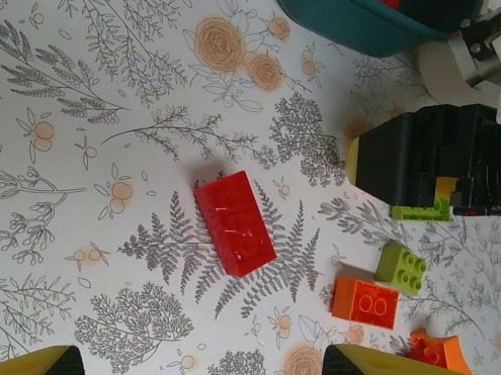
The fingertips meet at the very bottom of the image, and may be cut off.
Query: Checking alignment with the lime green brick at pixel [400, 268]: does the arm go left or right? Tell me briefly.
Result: Right, no doubt.
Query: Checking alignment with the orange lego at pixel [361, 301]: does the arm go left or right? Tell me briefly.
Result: Right, no doubt.
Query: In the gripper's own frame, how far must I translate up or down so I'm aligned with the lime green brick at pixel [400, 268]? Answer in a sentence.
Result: Go 10.5 centimeters down.
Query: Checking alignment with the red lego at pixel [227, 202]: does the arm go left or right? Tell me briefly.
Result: Right, no doubt.
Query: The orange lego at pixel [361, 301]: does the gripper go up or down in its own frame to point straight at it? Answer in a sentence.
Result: The gripper should go down.
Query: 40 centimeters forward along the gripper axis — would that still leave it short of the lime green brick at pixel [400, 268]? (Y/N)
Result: N
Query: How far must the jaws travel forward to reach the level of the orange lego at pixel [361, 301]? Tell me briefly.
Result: About 17.7 centimeters, forward only.
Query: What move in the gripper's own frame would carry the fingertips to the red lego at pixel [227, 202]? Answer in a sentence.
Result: Move the gripper 1.8 centimeters right, 3.0 centimeters down and 16.4 centimeters forward.
